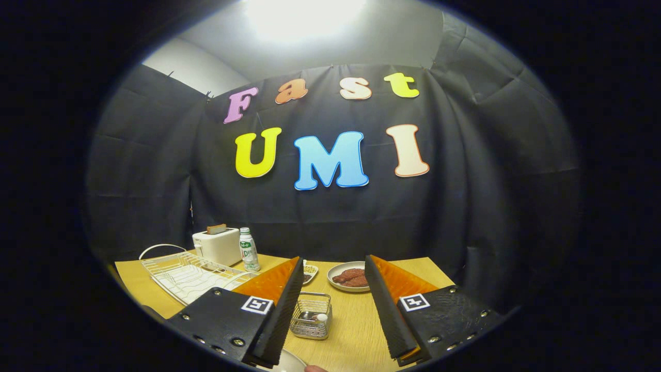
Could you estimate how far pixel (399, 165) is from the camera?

70.4 cm

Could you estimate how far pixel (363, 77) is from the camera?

76.5 cm

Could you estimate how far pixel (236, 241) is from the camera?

58.8 cm

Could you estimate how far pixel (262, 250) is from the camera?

77.3 cm

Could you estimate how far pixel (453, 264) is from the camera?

59.6 cm

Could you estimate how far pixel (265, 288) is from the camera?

8.6 cm

